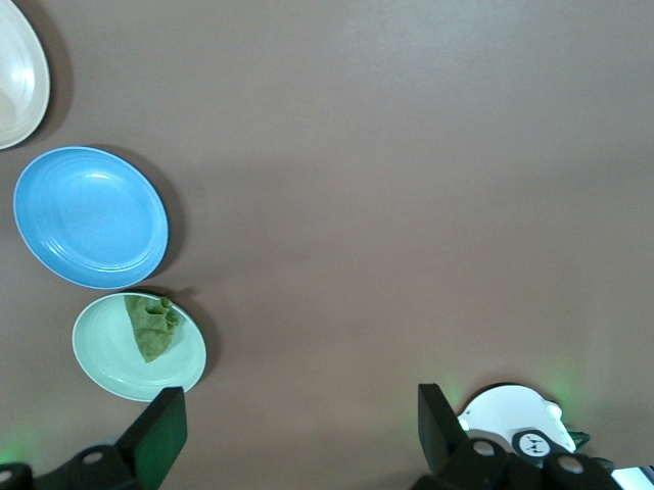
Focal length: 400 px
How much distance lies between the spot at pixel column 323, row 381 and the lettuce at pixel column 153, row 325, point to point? Approximately 279 millimetres
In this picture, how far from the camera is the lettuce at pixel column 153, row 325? Approximately 570 millimetres
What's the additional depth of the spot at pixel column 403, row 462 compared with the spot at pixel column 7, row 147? Approximately 217 millimetres
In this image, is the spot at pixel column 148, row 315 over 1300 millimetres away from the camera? No
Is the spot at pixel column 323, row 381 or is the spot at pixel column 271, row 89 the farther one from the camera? The spot at pixel column 323, row 381
